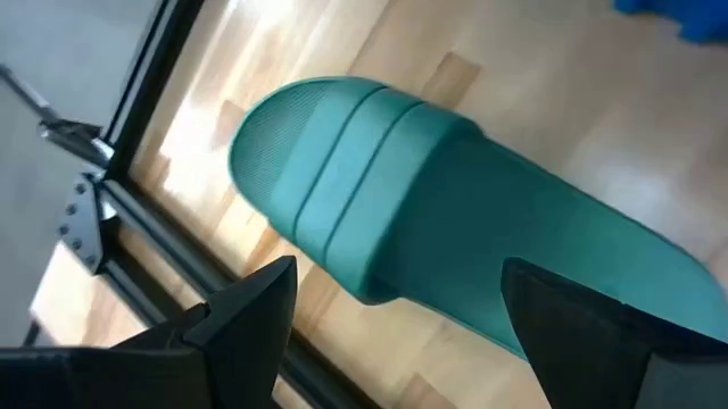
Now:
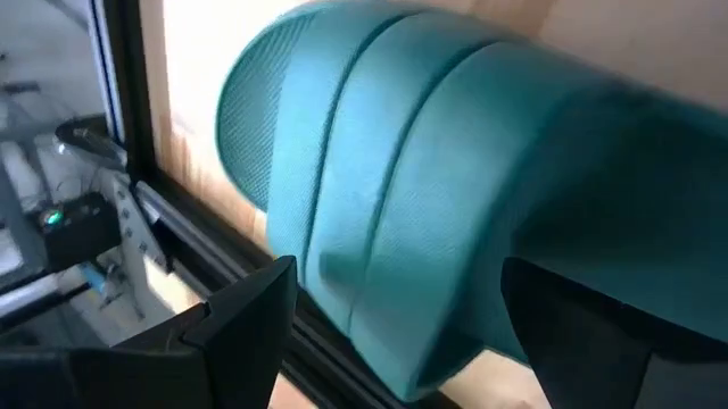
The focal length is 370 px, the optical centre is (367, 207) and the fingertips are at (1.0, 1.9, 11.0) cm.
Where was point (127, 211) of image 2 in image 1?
[77, 207]
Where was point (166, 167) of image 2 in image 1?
[137, 176]
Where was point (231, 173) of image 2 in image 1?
[235, 174]
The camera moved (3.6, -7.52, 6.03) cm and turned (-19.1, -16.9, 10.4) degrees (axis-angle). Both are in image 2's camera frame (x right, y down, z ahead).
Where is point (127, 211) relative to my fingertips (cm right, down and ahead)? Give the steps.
Same point in image 1: (77, 207)
Lens distortion: small
Corrected for the turn = (77, 207) rotated by (19.1, 16.9, -10.4) degrees = (211, 127)
Parallax in x = 211 − 127 = 84 px
Pixels from centre = 211 − 367 = -156 px
Depth = (focal length × move right − pixels from centre × move ahead) ÷ parallax = (370 × 3.6 − (-156) × 6.03) ÷ 84 = (1332 − (-940.68)) ÷ 84 = 2272.68 ÷ 84 = 27.1 cm
Right of the camera ≈ -17.8 cm
Down from the camera ≈ 0.3 cm
Offset = (right, down, depth) − fingertips = (-17.8, 0.3, 27.1) − (1.0, 1.9, 11.0) = (-18.8, -1.6, 16.1) cm
Between the fingers? no
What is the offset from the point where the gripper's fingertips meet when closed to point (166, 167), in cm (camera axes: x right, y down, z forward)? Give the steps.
Same point in image 1: (137, 176)
Lens distortion: small
Corrected for the turn = (137, 176) rotated by (19.1, 16.9, -10.4) degrees = (246, 88)
Parallax in x = 246 − 166 = 80 px
Pixels from centre = 246 − 367 = -121 px
Depth = (focal length × move right − pixels from centre × move ahead) ÷ parallax = (370 × 3.6 − (-121) × 6.03) ÷ 80 = (1332 − (-729.63)) ÷ 80 = 2061.63 ÷ 80 = 25.8 cm
Right of the camera = (x − centre x) × depth ÷ focal length = (166 − 367) × 25.8 ÷ 370 = -14.0 cm
Down from the camera = (y − centre y) × depth ÷ focal length = (167 − 207) × 25.8 ÷ 370 = -2.8 cm
Offset = (right, down, depth) − fingertips = (-14.0, -2.8, 25.8) − (1.0, 1.9, 11.0) = (-15.0, -4.7, 14.8) cm
Between the fingers? no
